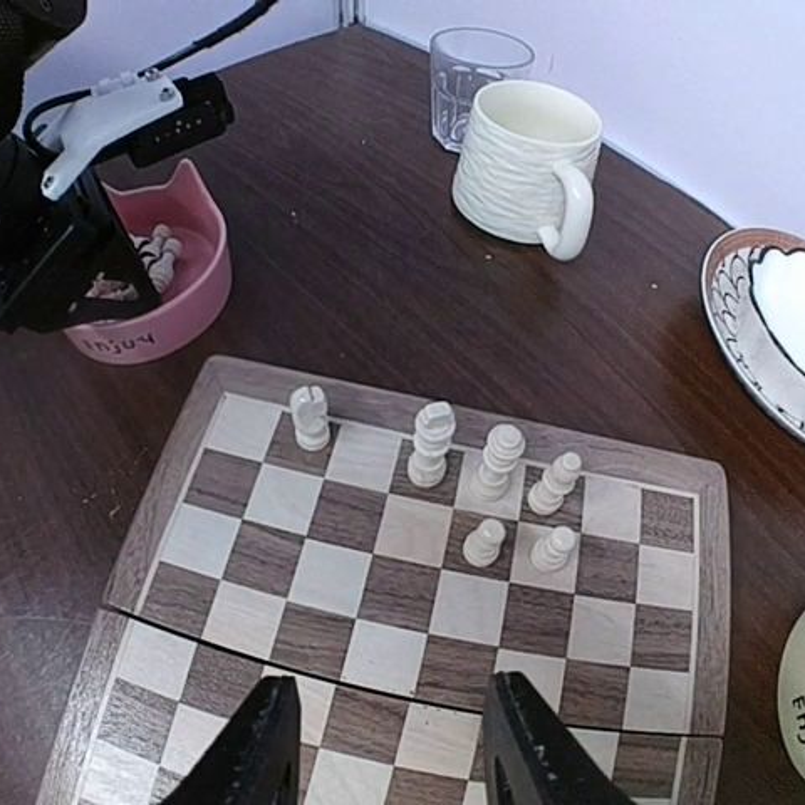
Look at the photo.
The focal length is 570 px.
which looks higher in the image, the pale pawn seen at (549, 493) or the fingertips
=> The pale pawn seen at (549, 493)
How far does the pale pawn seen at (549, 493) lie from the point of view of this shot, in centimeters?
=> 24.4 cm
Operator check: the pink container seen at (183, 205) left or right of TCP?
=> Left
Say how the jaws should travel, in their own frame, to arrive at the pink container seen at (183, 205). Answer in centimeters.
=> Left: 14.0 cm; up: 6.4 cm; forward: 31.9 cm
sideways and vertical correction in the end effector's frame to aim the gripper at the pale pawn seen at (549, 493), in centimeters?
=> Right: 7.1 cm; down: 5.0 cm
